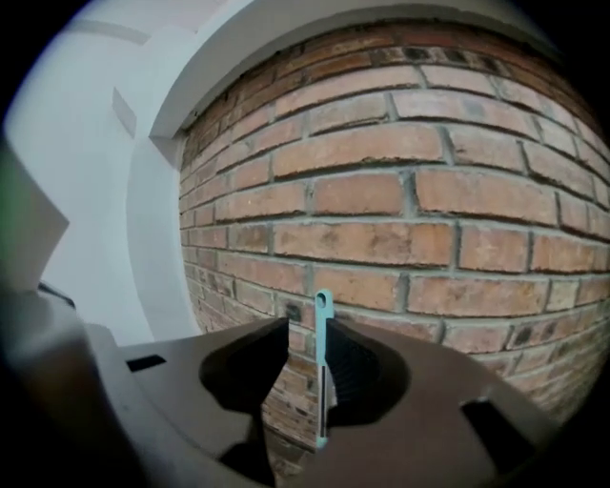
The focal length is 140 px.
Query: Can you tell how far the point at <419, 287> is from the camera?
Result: 5.2 inches
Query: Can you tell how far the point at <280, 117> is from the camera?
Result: 7.6 inches
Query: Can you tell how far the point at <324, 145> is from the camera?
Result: 6.6 inches
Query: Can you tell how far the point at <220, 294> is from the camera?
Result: 12.7 inches
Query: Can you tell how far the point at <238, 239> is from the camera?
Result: 10.2 inches
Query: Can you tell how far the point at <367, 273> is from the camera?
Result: 6.3 inches
